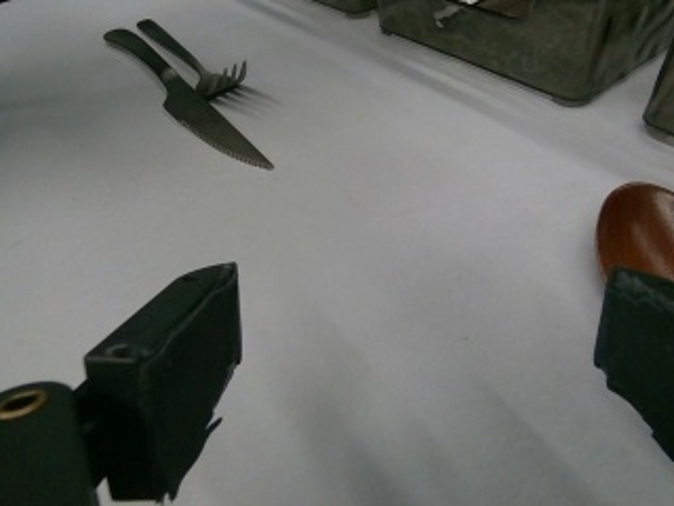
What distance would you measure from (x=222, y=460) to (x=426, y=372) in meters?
0.061

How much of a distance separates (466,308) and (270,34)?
0.837 feet

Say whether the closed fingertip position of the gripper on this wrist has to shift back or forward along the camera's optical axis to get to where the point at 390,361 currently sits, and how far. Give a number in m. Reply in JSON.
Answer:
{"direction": "forward", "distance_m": 0.025}

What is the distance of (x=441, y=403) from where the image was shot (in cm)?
12.5

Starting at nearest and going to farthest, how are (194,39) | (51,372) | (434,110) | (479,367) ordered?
(479,367) → (51,372) → (434,110) → (194,39)

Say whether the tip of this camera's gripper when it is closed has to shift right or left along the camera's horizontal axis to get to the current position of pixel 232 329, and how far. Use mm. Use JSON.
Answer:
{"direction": "left", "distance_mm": 37}

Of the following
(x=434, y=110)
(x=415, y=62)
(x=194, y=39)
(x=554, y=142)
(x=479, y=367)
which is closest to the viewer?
(x=479, y=367)

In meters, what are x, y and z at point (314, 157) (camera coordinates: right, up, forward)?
(-0.010, 0.044, 0.212)

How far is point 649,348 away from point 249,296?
0.402 ft

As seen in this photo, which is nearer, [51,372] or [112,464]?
[112,464]

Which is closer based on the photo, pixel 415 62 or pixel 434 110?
pixel 434 110

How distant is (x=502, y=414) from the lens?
0.392 feet

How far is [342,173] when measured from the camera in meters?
0.201

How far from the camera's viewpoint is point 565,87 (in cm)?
20.1

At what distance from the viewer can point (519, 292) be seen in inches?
5.67

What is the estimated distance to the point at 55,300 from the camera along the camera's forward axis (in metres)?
0.179

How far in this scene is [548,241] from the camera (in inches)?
6.12

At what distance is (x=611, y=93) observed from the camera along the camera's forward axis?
0.206 meters

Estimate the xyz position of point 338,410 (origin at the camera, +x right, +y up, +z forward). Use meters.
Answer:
(0.001, -0.044, 0.129)

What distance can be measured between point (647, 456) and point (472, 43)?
0.204 m

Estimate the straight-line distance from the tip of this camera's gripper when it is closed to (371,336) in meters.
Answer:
0.037

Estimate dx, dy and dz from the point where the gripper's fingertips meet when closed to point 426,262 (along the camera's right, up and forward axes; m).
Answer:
(0.014, 0.005, 0.048)

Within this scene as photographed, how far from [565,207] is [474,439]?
0.095 metres

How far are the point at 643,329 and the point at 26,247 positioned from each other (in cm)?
22.5

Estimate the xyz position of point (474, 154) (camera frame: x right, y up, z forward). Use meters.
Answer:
(0.060, 0.042, 0.194)

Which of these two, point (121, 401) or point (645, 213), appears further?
point (645, 213)

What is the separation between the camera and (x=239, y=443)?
128 mm
